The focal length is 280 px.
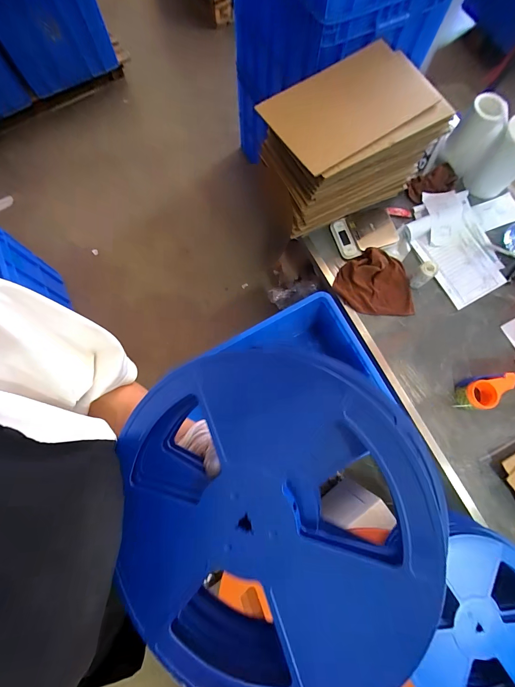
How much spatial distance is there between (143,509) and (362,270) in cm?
85.4

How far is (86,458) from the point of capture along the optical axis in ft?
0.791

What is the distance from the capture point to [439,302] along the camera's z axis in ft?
3.041

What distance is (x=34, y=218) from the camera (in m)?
1.611

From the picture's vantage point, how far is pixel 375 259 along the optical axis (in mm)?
890

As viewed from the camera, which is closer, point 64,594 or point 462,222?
point 64,594

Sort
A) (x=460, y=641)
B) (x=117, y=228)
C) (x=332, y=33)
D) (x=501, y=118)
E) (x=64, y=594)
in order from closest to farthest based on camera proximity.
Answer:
(x=64, y=594), (x=460, y=641), (x=332, y=33), (x=501, y=118), (x=117, y=228)

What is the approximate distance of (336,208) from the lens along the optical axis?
87.8 cm

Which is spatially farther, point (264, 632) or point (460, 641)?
point (460, 641)

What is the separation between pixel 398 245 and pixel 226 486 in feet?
3.129

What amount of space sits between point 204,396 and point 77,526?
0.478ft

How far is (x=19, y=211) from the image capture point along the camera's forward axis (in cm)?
158.7

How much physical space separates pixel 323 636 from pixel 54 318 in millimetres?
375

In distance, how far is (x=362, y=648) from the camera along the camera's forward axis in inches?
8.85

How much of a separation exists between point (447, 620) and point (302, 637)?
1.770 ft

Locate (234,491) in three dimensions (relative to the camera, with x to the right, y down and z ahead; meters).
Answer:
(-0.022, 0.144, 0.268)

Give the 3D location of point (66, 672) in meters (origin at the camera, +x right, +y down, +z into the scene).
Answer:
(-0.137, 0.235, 0.194)

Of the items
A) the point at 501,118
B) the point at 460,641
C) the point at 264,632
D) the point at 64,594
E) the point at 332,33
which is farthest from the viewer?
the point at 501,118

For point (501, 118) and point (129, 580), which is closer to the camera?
point (129, 580)

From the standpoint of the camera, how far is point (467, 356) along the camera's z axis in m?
0.912

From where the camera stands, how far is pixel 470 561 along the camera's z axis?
0.558 meters

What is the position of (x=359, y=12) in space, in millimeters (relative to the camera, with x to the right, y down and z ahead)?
(258, -837, 753)

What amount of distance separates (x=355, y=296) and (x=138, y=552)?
0.849 meters
